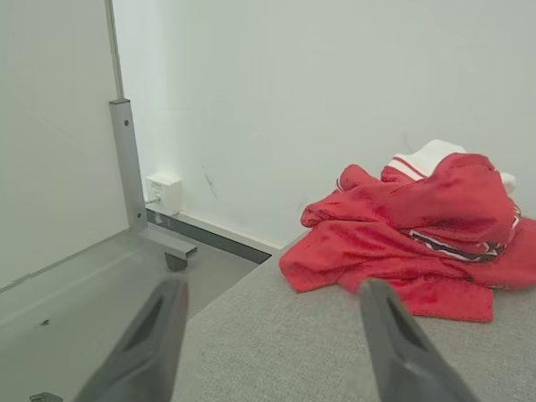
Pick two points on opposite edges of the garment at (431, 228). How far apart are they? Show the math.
Physical size ≈ 12.2 cm
Endpoints: (421, 315), (440, 159)
Apparent size = √((440 − 421)² + (315 − 159)²) = 157 px
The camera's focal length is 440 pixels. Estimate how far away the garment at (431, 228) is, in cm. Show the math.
Distance from the camera = focal length × physical size ÷ apparent size = 440 × 12.2 ÷ 157 = 34.2 cm
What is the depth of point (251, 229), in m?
1.042
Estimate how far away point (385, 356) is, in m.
0.087
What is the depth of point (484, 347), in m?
0.315
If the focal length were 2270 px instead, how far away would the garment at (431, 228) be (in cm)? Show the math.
Distance from the camera = focal length × physical size ÷ apparent size = 2270 × 12.2 ÷ 157 = 176.4 cm
